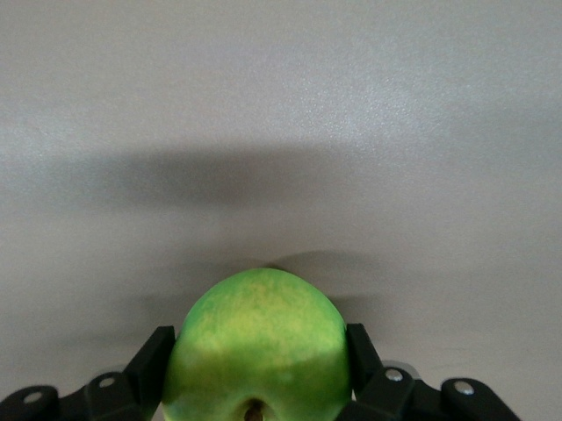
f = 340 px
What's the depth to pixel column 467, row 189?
About 16 centimetres
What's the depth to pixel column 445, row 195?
About 16 centimetres
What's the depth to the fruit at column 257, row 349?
About 12 centimetres
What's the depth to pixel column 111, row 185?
About 17 centimetres
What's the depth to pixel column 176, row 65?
About 16 centimetres
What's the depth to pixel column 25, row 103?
About 16 centimetres
